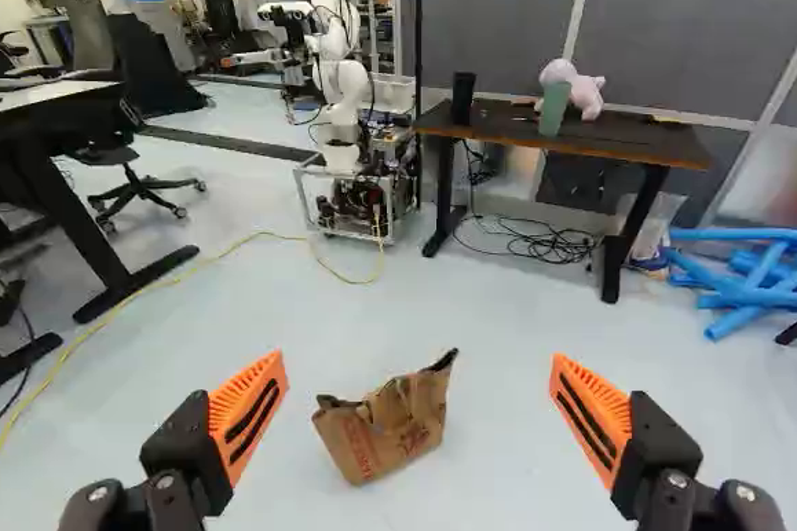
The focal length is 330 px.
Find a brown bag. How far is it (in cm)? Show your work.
Pixel: (376, 434)
Edges: (325, 444), (445, 403)
Apparent size = √((445 − 325)² + (444 − 403)²) = 127 px
Real size ≈ 32.3 cm
Distance = focal length × real size / apparent size = 330 × 32.3 / 127 = 83.9 cm
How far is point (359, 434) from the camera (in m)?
0.79
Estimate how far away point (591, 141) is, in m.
1.19
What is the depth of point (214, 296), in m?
1.45
